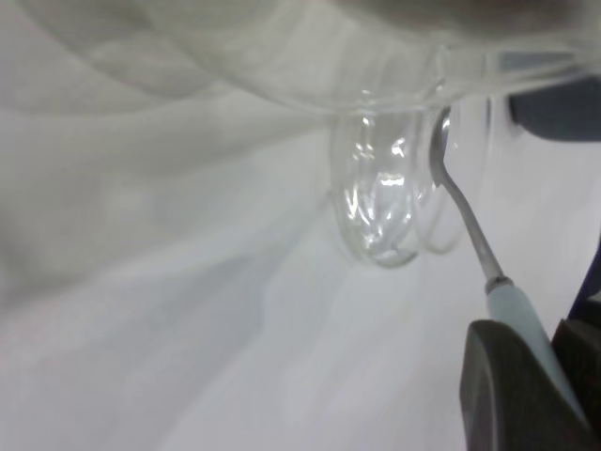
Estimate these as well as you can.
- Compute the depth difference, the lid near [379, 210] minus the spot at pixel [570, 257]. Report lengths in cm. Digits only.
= -42.1
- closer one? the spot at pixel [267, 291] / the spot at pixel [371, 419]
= spot at pixel [267, 291]
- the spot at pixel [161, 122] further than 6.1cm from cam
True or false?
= True
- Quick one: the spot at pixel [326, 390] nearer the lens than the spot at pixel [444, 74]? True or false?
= True
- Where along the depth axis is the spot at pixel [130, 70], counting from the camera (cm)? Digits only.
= 11.4
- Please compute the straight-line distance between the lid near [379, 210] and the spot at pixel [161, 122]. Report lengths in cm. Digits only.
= 11.1
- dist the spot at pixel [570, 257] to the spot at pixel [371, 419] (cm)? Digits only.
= 47.8
